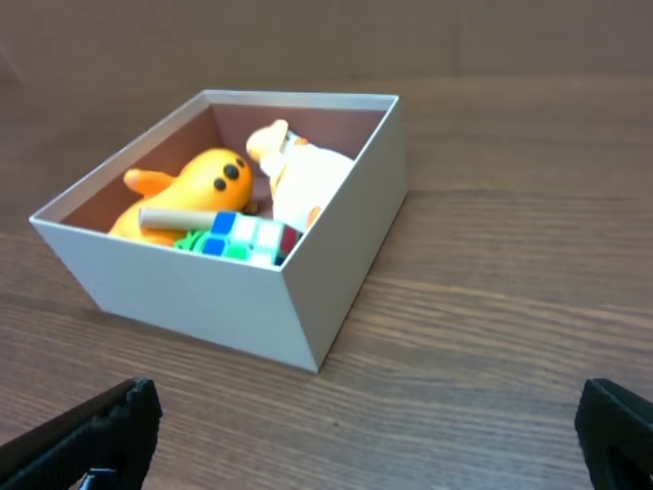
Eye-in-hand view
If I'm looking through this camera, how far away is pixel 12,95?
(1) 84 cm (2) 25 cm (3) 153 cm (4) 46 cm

(1) 84 cm

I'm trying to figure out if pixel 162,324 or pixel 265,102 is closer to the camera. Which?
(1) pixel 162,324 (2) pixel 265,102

(1) pixel 162,324

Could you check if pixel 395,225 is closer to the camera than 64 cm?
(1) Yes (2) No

(1) Yes

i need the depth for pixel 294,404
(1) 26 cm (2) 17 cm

(1) 26 cm

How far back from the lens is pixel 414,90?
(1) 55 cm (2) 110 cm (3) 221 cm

(1) 55 cm

